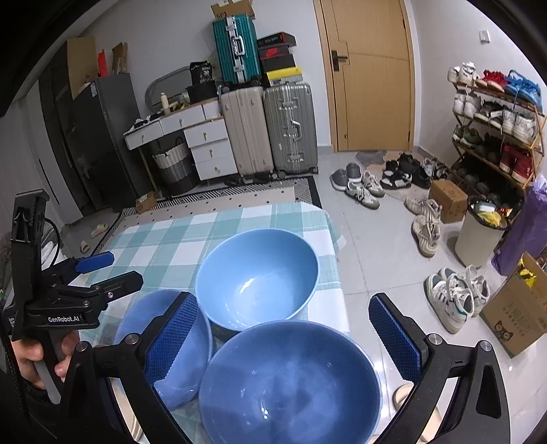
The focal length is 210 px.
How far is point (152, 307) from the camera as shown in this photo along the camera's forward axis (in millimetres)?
272

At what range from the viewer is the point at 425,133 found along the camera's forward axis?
184.0 centimetres

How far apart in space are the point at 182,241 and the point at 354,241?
916 millimetres

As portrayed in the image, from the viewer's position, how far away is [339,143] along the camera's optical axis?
2159mm

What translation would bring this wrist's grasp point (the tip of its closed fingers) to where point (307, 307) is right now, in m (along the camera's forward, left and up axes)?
(0.209, -0.040, -0.086)

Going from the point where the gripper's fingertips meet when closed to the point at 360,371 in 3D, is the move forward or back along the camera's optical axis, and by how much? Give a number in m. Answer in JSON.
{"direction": "forward", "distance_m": 0.054}

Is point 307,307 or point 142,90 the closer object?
point 307,307

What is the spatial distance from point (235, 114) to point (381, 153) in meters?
1.64

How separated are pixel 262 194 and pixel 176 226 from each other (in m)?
1.14

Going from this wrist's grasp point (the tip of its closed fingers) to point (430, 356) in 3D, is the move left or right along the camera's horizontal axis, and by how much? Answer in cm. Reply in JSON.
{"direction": "right", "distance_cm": 5.5}

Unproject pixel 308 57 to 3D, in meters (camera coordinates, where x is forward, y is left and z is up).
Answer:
(1.526, -0.254, 1.799)

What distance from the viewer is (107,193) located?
1832 mm

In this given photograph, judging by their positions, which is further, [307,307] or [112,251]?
[112,251]

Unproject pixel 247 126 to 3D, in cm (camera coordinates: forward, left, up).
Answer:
(155.1, 30.5, 90.7)

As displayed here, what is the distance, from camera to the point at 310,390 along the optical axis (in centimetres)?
21.6

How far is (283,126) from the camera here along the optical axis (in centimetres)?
154.2

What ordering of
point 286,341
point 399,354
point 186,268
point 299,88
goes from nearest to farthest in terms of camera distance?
point 399,354 → point 286,341 → point 186,268 → point 299,88

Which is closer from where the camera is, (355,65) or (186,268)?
(186,268)

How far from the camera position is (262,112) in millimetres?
1487

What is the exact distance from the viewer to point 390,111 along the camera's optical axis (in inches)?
72.55

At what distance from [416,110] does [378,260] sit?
2102 millimetres

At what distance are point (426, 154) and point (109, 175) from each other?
3.65 meters

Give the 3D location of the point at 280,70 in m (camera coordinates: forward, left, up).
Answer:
(1.345, 0.029, 1.386)

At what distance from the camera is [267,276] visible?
380mm

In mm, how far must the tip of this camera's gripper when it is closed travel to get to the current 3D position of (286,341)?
133

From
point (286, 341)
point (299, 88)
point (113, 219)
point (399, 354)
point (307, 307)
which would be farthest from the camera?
point (113, 219)

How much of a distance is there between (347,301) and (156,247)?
2.554 feet
